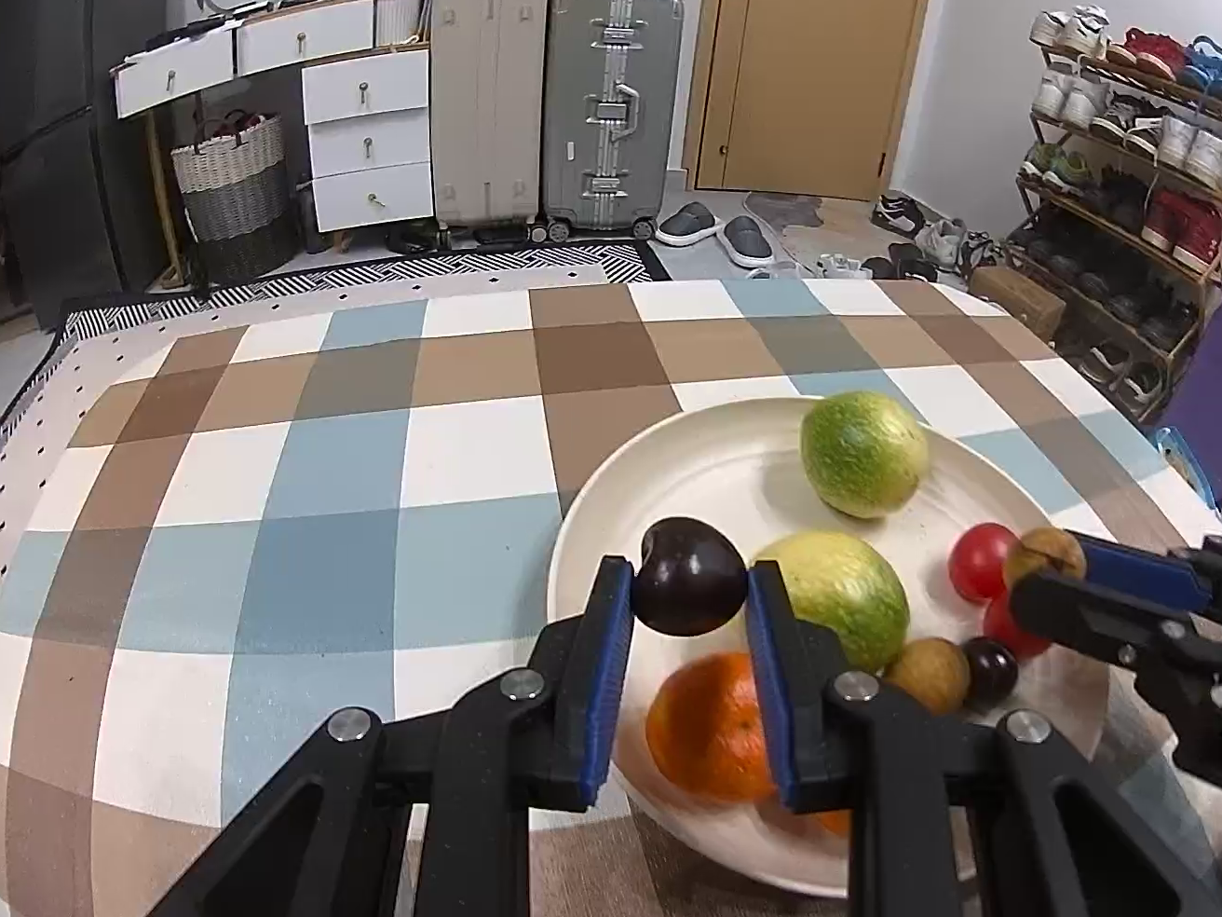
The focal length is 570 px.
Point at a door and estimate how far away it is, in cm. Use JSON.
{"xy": [819, 13], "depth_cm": 168.9}
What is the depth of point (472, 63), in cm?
114.6
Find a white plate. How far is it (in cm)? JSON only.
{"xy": [603, 498], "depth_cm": 19.5}
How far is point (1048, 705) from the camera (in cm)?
15.6
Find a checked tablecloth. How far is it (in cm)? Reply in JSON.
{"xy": [333, 449], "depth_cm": 22.5}
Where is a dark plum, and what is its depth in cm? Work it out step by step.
Pixel: (688, 582)
Edge pixels: (679, 637), (704, 523)
Size in the image = sqrt((704 - 679)^2 + (637 - 523)^2) = 117 px
Physical size: about 2.5 cm
Distance from the camera = focal length * physical size / size in the image = 570 * 2.5 / 117 = 12.2 cm
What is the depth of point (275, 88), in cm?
113.3
